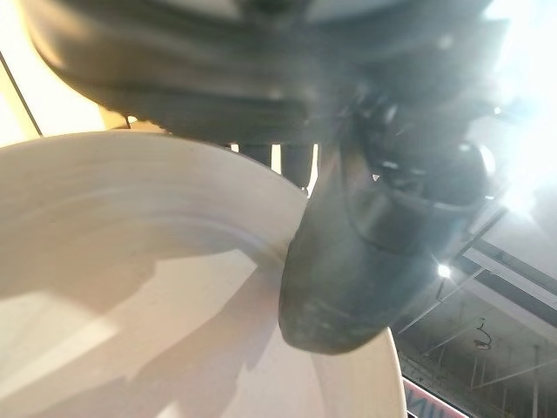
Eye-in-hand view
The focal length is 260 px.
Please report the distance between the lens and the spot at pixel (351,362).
10.7 cm
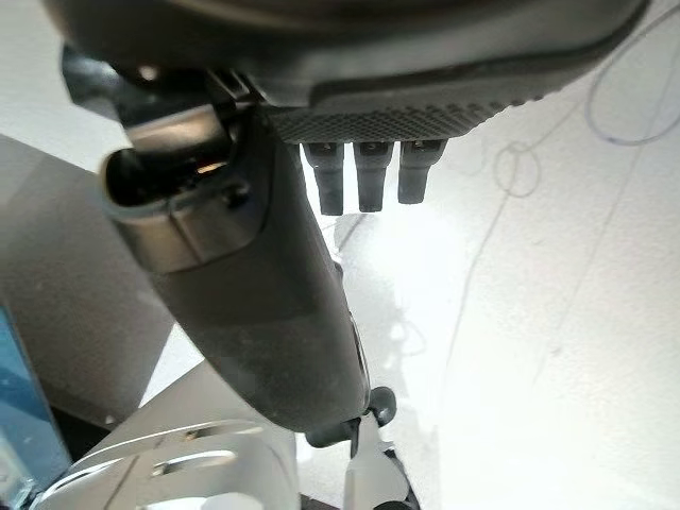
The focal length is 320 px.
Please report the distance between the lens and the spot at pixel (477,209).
64.1 cm
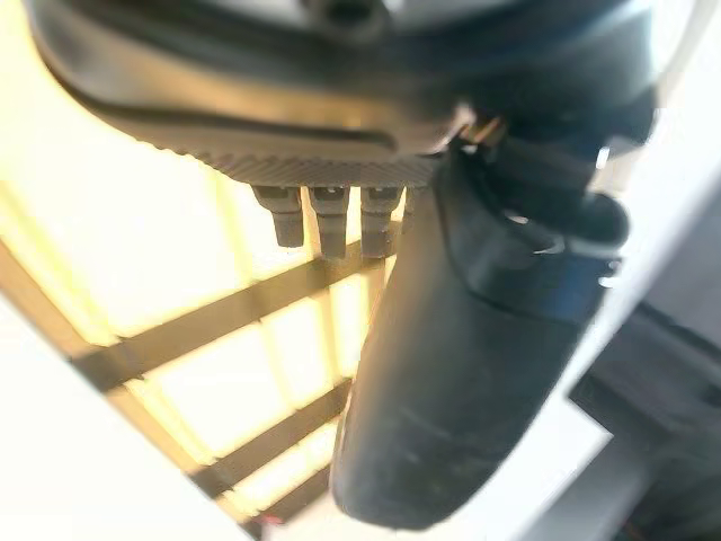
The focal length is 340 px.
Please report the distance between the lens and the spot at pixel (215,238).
60.9 cm
